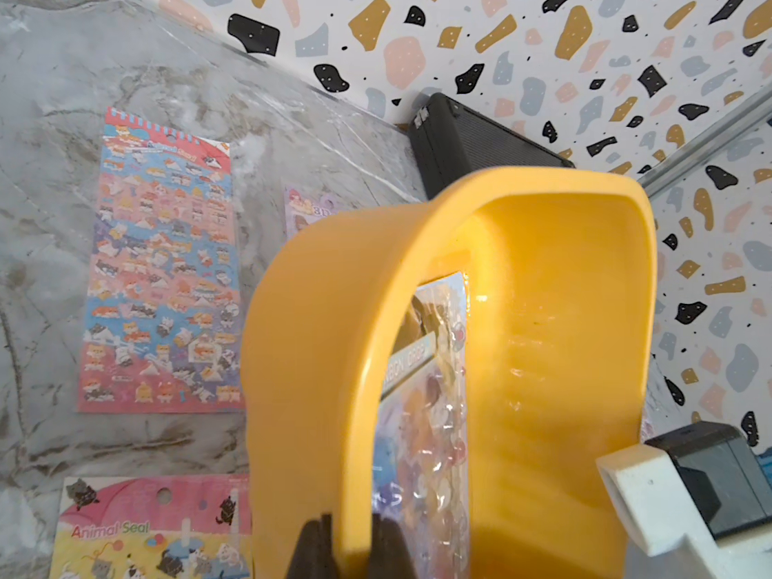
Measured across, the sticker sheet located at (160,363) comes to 0.092 m.
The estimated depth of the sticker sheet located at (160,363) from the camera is 0.272 m.
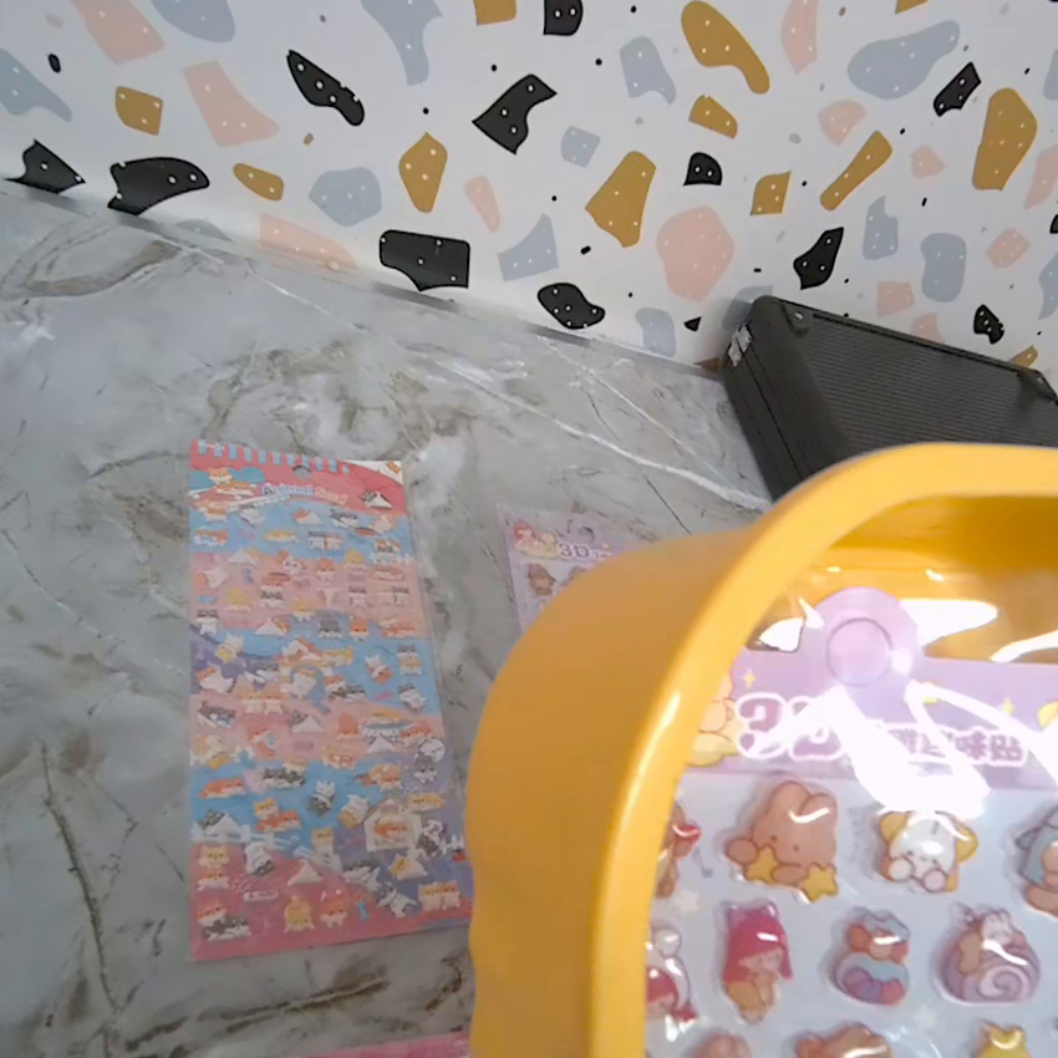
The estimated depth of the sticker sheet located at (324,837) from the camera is 0.299 m.
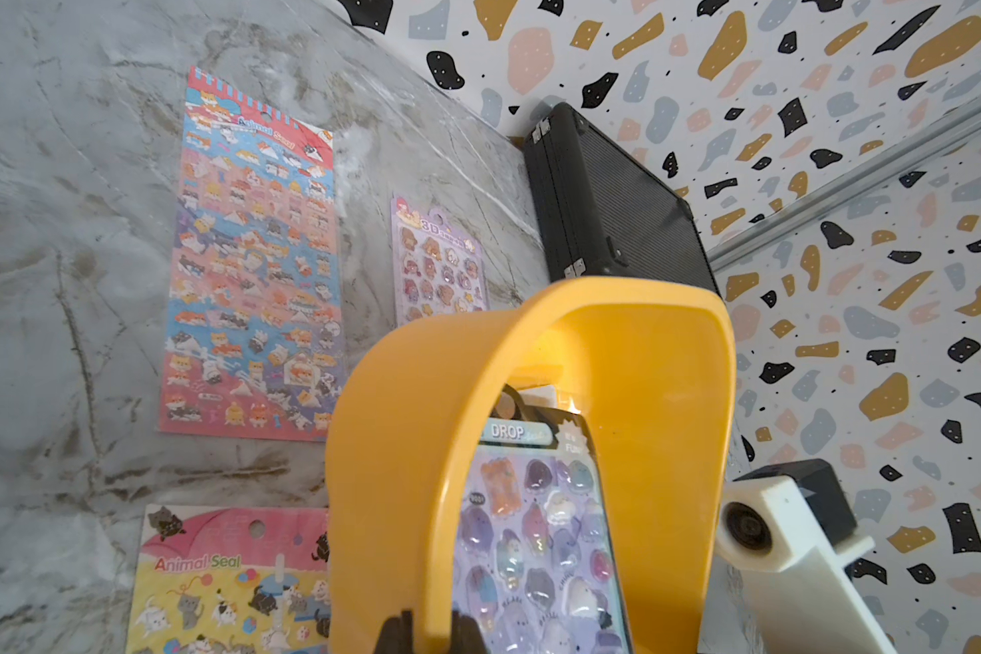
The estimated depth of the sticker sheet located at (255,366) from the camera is 0.236 m.
